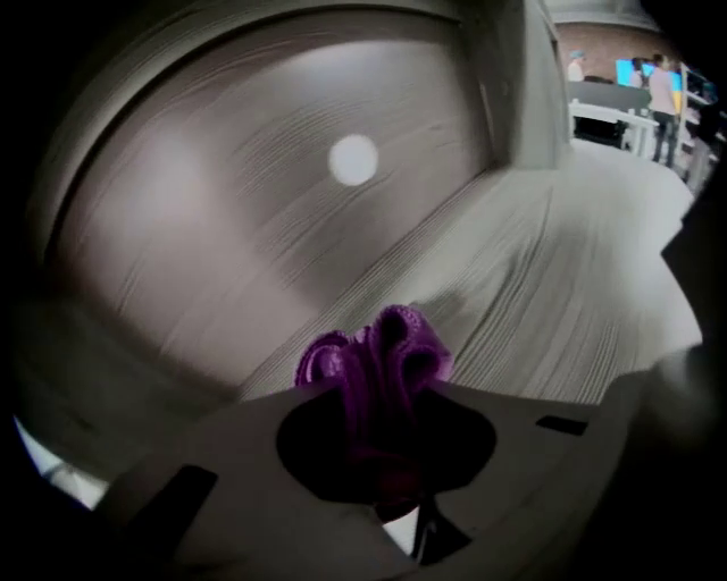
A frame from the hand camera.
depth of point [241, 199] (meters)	0.111
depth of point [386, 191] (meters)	0.187
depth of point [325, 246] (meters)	0.176
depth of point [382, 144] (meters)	0.155
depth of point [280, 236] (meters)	0.144
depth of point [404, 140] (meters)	0.165
